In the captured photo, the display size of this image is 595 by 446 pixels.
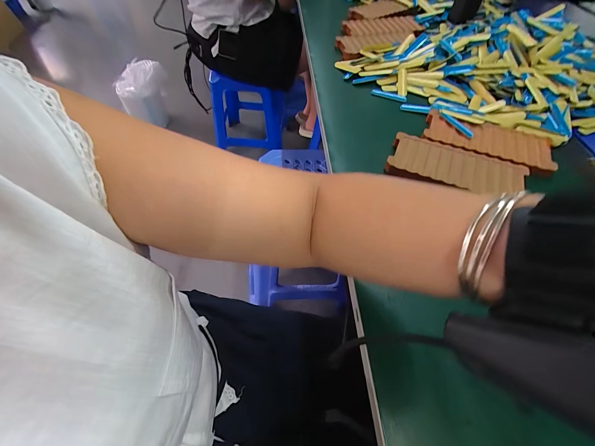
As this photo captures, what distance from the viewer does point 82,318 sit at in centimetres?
14.2

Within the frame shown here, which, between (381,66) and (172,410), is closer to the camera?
(172,410)

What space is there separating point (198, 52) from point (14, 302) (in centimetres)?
100.8

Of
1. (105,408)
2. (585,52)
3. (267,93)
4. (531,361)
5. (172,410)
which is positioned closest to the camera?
(531,361)

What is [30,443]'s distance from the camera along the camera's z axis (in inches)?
5.19

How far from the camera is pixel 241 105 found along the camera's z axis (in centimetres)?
126.6

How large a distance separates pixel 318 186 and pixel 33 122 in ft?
0.559

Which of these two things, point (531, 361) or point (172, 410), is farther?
point (172, 410)

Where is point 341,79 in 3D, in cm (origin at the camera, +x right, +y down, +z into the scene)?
(8.3, -27.2, 51.9)

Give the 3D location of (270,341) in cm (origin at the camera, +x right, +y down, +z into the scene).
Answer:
(-3.8, 16.8, 38.7)

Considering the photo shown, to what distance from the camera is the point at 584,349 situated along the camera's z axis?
10.6cm

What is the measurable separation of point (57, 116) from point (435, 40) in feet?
2.002

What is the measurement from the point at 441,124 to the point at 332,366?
389mm

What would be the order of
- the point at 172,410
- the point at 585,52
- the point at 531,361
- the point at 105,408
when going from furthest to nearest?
the point at 585,52 → the point at 172,410 → the point at 105,408 → the point at 531,361

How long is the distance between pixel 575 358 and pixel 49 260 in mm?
231

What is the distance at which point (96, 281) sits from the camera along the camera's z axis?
0.143 m

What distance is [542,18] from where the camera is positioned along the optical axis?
1.618 feet

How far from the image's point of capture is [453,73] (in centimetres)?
48.2

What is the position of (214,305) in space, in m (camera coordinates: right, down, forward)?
(-0.129, 0.129, 0.427)

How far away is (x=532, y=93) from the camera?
1.435 ft

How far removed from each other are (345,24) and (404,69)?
0.715 ft

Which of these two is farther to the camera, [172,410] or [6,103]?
[172,410]

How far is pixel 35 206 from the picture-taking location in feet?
0.411
